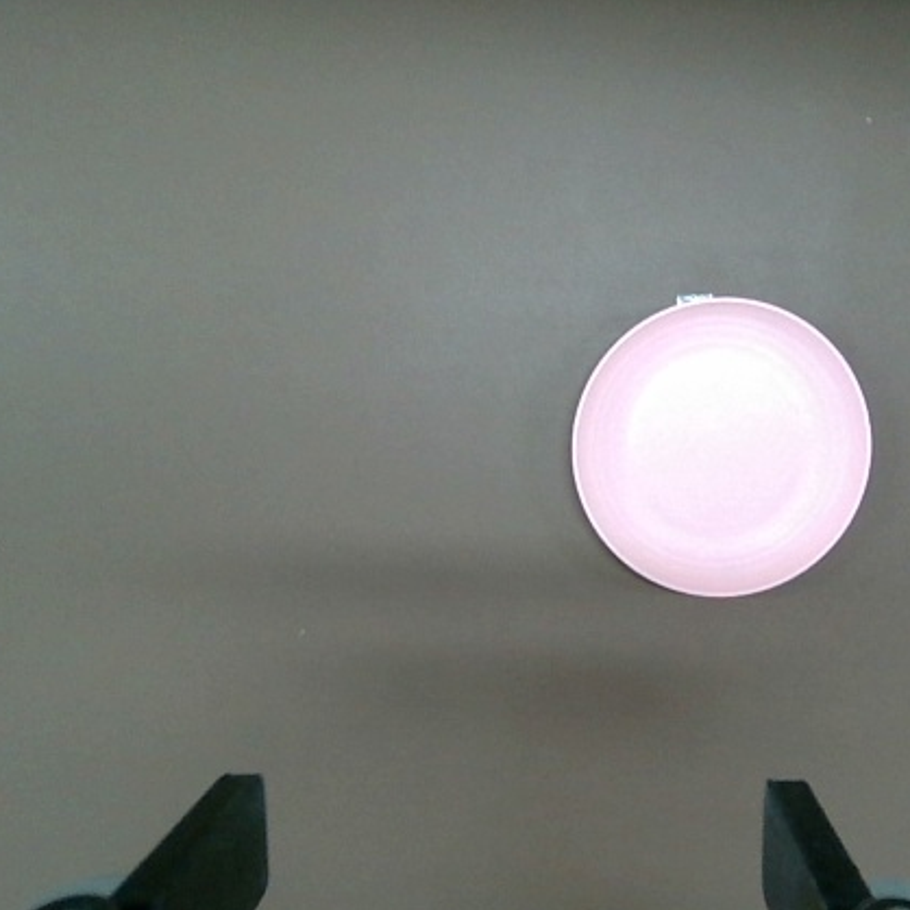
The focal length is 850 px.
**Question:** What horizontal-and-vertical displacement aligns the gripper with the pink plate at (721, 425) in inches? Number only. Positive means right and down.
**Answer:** [4.4, -2.4]

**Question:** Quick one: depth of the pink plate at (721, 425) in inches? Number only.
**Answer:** 22.5

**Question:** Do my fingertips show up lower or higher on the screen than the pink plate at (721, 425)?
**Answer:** lower

